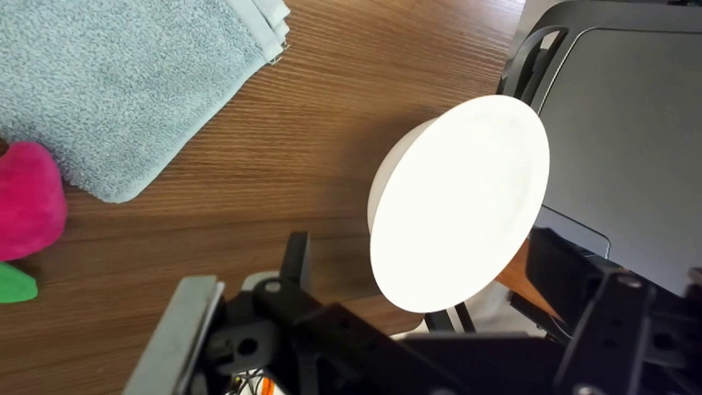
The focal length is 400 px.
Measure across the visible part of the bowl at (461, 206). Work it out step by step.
Real size ~ 19.7 cm
Opposite edges: (381, 291), (529, 107)
Size in pixels = sqrt((529 - 381)**2 + (291 - 107)**2) = 236 px
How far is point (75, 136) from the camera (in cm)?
23.4
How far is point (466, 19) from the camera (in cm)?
36.0
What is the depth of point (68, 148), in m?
0.235
